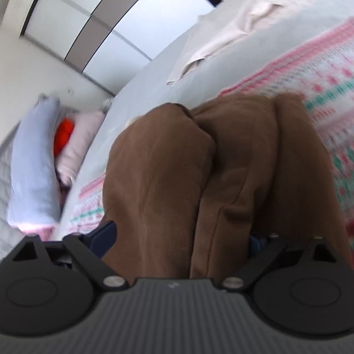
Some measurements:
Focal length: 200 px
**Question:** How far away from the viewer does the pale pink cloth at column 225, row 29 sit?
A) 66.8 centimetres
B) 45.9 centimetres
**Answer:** B)

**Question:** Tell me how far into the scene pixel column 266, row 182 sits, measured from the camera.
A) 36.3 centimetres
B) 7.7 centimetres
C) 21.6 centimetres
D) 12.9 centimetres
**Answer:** D)

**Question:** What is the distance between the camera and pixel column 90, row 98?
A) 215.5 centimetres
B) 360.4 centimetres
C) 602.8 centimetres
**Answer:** A)

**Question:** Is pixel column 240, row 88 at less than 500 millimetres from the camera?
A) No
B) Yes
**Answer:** B)

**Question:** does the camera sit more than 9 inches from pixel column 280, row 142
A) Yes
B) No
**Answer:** B)

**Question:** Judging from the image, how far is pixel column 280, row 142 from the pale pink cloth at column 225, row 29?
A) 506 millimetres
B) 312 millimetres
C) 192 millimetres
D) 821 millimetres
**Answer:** A)

